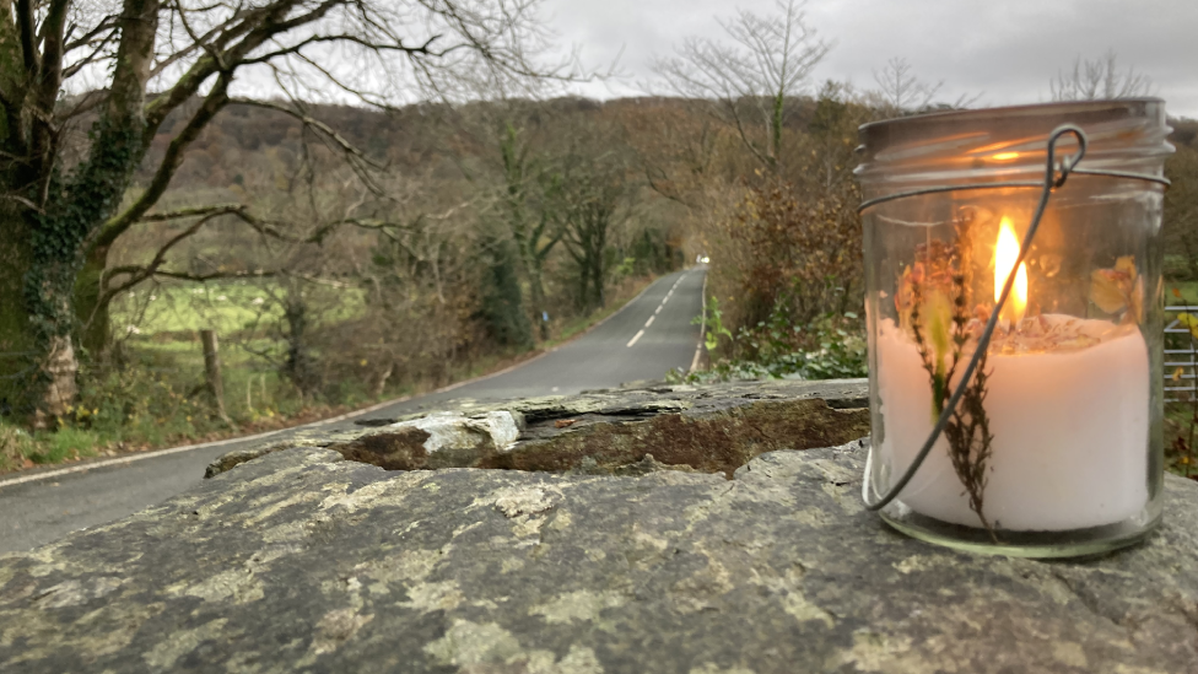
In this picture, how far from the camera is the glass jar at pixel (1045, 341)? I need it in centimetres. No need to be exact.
25
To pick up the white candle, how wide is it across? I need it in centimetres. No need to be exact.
7
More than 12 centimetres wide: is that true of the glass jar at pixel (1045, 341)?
No
